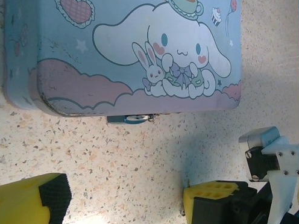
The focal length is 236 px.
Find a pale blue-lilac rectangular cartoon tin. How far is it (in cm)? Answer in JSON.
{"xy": [119, 28], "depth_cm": 12.4}
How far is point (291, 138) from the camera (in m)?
0.56
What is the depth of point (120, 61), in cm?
12.5
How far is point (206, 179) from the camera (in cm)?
30.4
